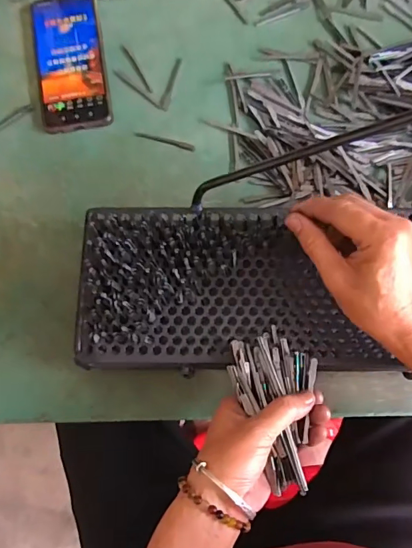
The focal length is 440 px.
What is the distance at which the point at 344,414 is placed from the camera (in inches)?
16.30

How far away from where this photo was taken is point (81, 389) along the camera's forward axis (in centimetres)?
44.2

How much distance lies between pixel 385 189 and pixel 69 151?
0.343 m

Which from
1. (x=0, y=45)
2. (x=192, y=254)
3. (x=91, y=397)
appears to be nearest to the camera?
(x=192, y=254)

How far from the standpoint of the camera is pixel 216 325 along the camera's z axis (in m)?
0.373

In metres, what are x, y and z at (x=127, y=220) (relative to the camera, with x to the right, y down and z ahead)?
(-0.069, -0.044, 0.398)

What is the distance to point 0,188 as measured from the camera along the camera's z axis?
0.498 metres

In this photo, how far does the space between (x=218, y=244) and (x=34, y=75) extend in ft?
1.073

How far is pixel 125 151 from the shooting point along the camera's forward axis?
1.665 feet

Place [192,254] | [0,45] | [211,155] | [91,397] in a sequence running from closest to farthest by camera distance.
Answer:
[192,254] < [91,397] < [211,155] < [0,45]

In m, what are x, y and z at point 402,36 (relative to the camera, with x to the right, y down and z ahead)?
(0.222, -0.263, 0.527)

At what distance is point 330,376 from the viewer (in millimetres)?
423

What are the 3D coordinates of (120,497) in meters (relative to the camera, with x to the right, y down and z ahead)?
(-0.104, 0.270, 0.497)

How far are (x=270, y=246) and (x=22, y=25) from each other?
1.354ft

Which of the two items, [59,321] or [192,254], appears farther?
[59,321]

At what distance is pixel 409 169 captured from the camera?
1.563ft

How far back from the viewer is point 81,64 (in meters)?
0.531

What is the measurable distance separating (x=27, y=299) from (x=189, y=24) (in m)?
0.366

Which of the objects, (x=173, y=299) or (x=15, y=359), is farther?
(x=15, y=359)

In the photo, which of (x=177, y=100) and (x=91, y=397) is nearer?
(x=91, y=397)

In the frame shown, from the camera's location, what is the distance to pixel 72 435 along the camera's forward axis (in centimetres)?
52.4

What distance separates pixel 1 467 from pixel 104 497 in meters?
0.647

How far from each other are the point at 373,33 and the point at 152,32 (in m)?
0.253
